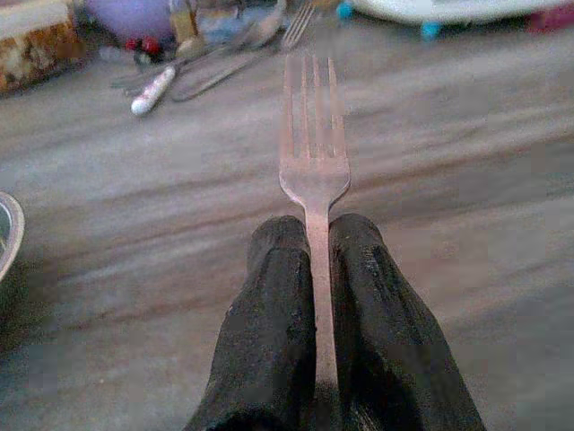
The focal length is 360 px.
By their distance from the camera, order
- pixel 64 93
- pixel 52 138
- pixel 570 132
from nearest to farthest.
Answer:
pixel 570 132 < pixel 52 138 < pixel 64 93

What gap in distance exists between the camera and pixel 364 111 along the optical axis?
230mm

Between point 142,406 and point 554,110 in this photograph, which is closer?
point 142,406

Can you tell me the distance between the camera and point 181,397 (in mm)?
108

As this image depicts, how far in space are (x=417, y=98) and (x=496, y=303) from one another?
158 millimetres

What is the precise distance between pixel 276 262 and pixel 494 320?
0.272 feet

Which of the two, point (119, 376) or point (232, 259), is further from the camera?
point (232, 259)

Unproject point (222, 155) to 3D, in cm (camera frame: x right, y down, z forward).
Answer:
(-3.7, -3.1, 21.1)

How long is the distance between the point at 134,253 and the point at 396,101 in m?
0.182

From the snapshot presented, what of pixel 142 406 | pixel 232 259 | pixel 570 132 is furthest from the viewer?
pixel 570 132

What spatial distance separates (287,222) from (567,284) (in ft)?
0.324

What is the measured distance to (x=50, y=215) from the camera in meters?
0.185

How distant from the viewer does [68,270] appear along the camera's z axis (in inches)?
6.04

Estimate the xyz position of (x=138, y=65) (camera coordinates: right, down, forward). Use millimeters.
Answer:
(-149, -145, 362)

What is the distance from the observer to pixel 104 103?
0.978 ft

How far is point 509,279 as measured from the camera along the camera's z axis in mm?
124

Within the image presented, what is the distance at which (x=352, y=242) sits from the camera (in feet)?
0.270

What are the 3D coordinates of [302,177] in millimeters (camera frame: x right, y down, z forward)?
(6, -12, 132)

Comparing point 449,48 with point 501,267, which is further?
point 449,48

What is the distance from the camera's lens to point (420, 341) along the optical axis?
0.196ft

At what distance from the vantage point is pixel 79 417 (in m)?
0.107

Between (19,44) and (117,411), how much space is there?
1.216ft

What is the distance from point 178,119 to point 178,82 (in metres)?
0.074
